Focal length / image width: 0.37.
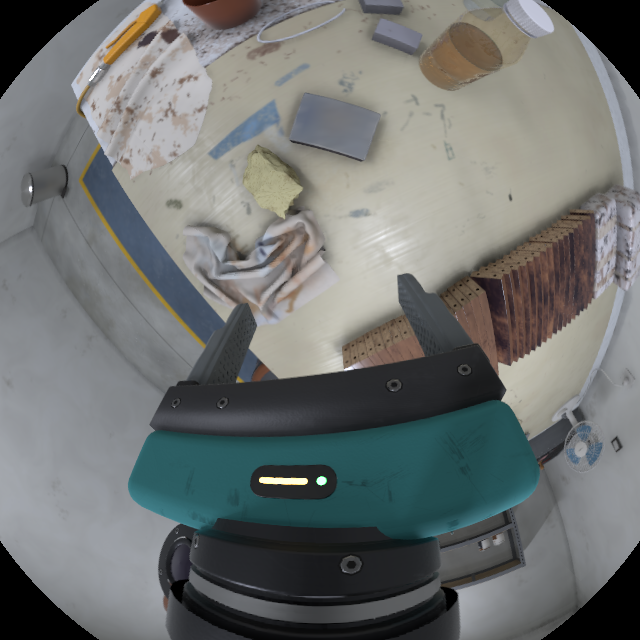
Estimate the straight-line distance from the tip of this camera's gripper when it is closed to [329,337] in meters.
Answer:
0.275

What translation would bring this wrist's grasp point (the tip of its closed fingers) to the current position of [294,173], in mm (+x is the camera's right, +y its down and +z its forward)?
(-34, -175, 107)

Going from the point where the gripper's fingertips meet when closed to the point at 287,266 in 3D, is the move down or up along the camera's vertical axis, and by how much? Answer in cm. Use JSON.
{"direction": "up", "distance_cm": 6.7}

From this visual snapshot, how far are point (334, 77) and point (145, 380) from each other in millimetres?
2560

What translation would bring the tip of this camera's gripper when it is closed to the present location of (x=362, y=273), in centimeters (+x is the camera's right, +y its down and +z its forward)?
(6.4, -5.9, 20.1)

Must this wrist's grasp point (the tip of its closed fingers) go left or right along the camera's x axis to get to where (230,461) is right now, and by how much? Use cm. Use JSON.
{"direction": "left", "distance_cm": 2.3}

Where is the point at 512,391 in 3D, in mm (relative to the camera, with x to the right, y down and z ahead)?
(610, 227, 543)

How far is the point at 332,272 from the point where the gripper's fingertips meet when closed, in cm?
20.9

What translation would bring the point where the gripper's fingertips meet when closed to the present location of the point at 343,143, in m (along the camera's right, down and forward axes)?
(0.027, -0.202, 0.076)

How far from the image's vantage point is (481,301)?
12.04 inches

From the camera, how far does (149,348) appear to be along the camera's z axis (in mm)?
1613

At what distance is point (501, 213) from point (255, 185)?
38.3 cm

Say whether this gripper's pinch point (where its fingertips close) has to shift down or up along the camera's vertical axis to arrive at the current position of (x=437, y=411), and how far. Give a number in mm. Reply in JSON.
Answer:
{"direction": "down", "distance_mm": 34}

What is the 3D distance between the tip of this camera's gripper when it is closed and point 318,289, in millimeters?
219

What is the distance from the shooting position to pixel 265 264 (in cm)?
34.3

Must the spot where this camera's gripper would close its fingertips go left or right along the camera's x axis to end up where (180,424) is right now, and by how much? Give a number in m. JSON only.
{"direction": "left", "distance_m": 0.045}

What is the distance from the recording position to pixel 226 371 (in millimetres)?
112

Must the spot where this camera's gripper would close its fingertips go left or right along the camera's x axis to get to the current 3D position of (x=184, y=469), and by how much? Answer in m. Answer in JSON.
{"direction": "left", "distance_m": 0.037}

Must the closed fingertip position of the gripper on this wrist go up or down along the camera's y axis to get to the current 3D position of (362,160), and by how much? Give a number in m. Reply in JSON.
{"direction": "up", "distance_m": 0.187}

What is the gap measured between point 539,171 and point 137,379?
276.5 cm
